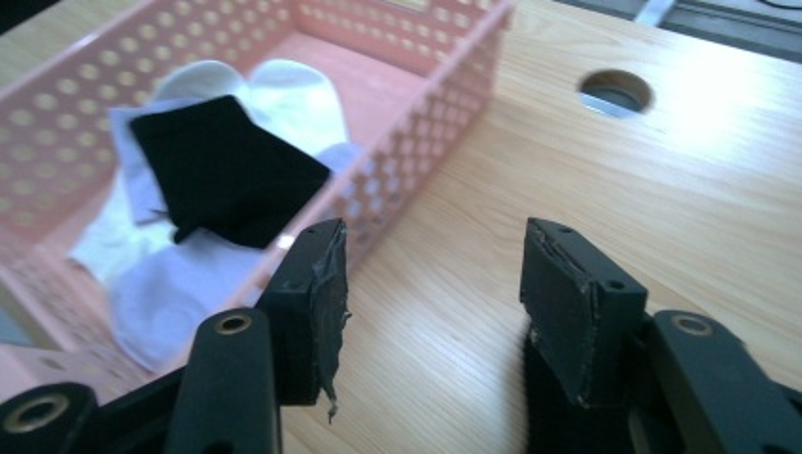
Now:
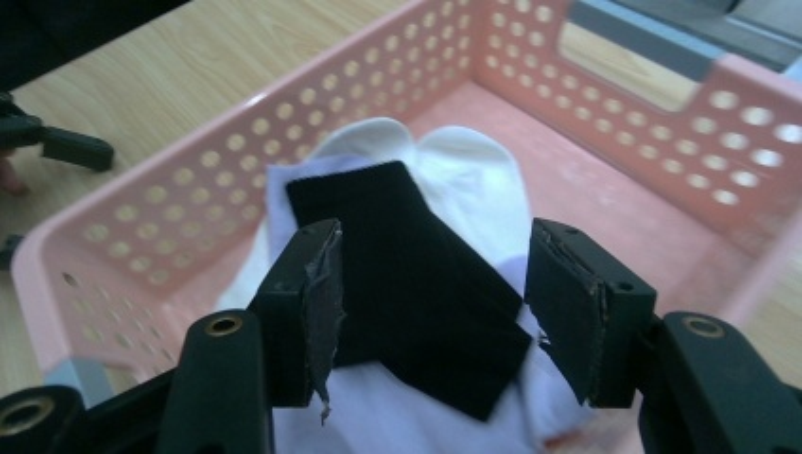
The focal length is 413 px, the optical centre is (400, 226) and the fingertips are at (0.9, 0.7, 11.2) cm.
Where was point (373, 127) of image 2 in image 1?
[203, 70]
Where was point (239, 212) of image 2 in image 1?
[92, 155]
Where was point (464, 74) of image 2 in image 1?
[288, 26]
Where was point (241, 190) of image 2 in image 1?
[87, 132]
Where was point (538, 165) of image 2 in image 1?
[351, 82]
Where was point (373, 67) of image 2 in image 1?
[188, 18]
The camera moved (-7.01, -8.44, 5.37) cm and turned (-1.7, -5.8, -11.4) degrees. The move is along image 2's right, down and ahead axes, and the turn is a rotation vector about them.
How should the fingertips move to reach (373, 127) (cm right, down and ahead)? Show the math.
Same point in image 1: (203, 70)
Lens distortion: small
With the camera's turn undone = (203, 70) rotated by (1.7, 5.8, 11.4) degrees = (284, 31)
Shift in y = 31 − 127 = -96 px
Pixels from centre = 31 − 226 = -195 px
Depth = (focal length × move down − pixels from centre × move ahead) ÷ shift = (413 × (-8.44) − (-195) × 5.37) ÷ (-96) = (-3485.72 − (-1047.15)) ÷ (-96) = -2438.57 ÷ (-96) = 25.4 cm
Right of the camera = (x − centre x) × depth ÷ focal length = (373 − 400) × 25.4 ÷ 413 = -1.7 cm
Down from the camera = (y − centre y) × depth ÷ focal length = (127 − 226) × 25.4 ÷ 413 = -6.1 cm
From the fingertips = (right, down, depth) − fingertips = (-1.7, -6.1, 25.4) − (0.9, 0.7, 11.2) = (-2.6, -6.8, 14.2) cm
If I closed now, would that point be between the fingertips? no
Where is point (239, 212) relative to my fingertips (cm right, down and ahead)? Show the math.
Same point in image 1: (92, 155)
Lens distortion: small
With the camera's turn undone = (92, 155) rotated by (1.7, 5.8, 11.4) degrees = (170, 95)
Shift in y = 95 − 212 = -117 px
Pixels from centre = 95 − 226 = -131 px
Depth = (focal length × move down − pixels from centre × move ahead) ÷ shift = (413 × (-8.44) − (-131) × 5.37) ÷ (-117) = (-3485.72 − (-703.47)) ÷ (-117) = -2782.25 ÷ (-117) = 23.8 cm
Right of the camera = (x − centre x) × depth ÷ focal length = (239 − 400) × 23.8 ÷ 413 = -9.3 cm
Down from the camera = (y − centre y) × depth ÷ focal length = (212 − 226) × 23.8 ÷ 413 = -0.8 cm
From the fingertips = (right, down, depth) − fingertips = (-9.3, -0.8, 23.8) − (0.9, 0.7, 11.2) = (-10.2, -1.5, 12.6) cm
If I closed now, would that point be between the fingertips? no
